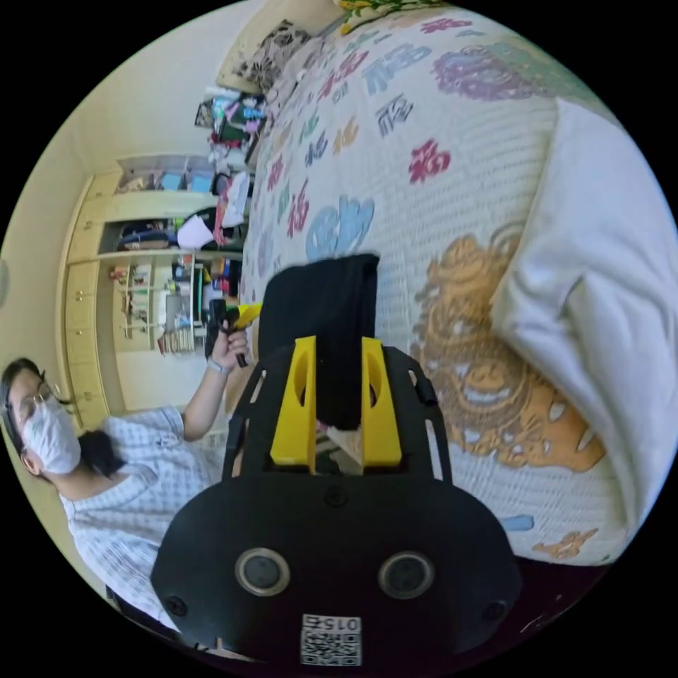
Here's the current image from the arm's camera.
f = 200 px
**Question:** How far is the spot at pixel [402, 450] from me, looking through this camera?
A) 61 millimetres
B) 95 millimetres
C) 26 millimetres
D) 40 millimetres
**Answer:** A

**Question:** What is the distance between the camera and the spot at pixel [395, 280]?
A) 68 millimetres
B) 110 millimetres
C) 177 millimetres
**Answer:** C

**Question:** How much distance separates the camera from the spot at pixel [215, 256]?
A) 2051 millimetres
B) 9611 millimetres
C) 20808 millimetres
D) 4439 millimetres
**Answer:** A

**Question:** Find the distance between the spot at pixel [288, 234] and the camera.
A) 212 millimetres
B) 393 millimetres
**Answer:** B

